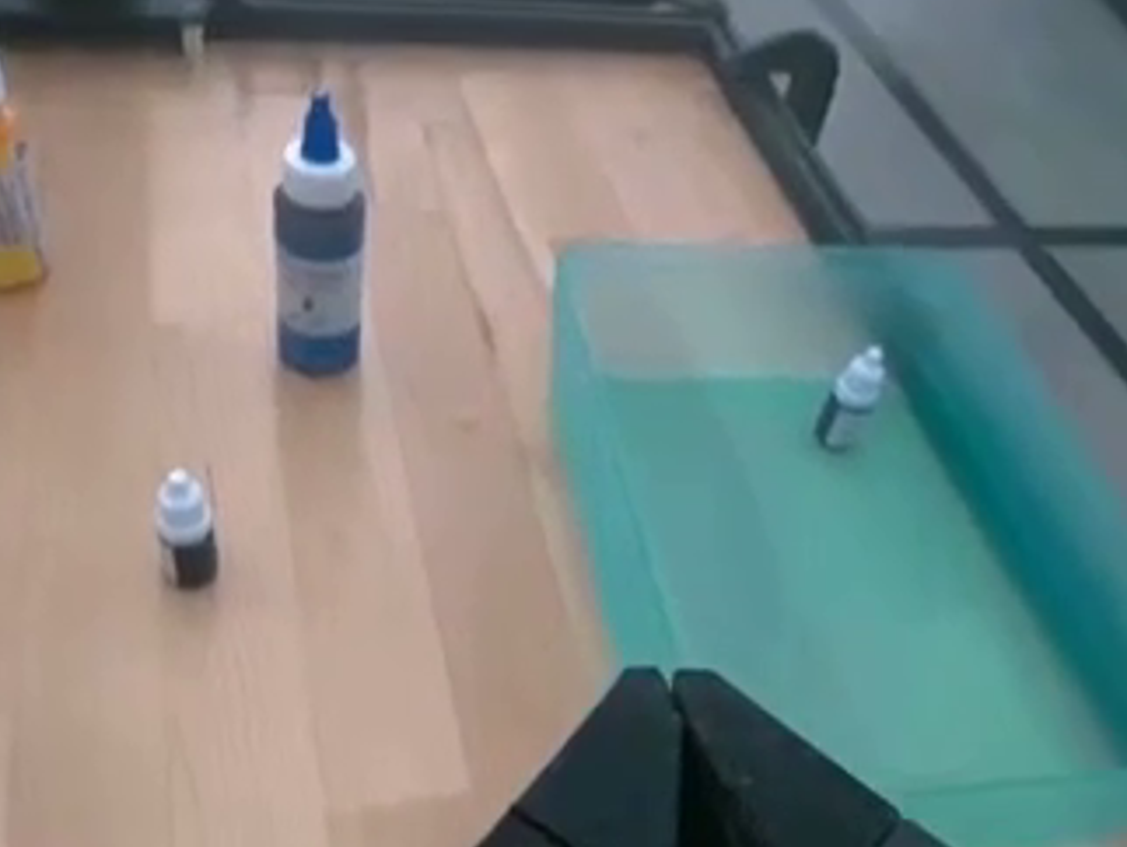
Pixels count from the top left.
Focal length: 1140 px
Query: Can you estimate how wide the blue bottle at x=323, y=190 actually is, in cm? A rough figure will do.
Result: 3
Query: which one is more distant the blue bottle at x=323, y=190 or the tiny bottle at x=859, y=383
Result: tiny bottle
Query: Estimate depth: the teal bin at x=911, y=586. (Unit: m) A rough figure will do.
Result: 0.46
